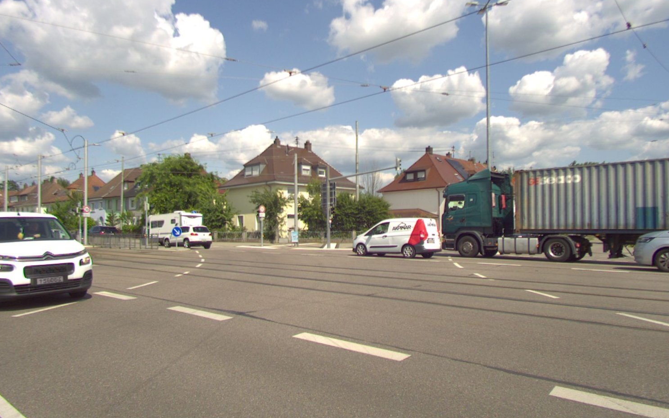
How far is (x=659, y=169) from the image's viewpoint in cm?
1601

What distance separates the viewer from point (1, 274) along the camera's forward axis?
788cm

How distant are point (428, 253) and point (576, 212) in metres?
5.78

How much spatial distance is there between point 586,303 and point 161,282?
9.72 m

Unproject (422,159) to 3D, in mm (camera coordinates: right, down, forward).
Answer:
(11535, -6339, 59448)

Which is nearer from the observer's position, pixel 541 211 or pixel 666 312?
pixel 666 312

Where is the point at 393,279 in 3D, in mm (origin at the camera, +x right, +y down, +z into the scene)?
(1625, 1896, 12505)

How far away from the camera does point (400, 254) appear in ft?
62.3

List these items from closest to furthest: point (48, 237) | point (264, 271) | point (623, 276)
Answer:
point (48, 237)
point (623, 276)
point (264, 271)

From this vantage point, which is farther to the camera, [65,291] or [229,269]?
[229,269]

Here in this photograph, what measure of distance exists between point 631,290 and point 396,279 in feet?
17.6

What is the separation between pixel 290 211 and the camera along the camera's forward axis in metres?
47.7

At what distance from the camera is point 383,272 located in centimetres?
1449

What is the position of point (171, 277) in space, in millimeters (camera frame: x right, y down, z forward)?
(-4871, 1990, 13221)

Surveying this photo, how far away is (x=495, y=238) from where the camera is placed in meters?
19.8

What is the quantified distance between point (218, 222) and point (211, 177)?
442 inches

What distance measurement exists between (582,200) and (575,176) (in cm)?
95

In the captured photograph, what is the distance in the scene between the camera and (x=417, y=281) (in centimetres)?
1212

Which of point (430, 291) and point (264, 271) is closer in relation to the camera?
point (430, 291)

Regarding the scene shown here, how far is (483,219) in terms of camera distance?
65.6ft

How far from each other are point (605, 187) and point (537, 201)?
243cm

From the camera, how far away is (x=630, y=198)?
16.5 m

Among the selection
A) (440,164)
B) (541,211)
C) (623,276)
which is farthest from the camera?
(440,164)
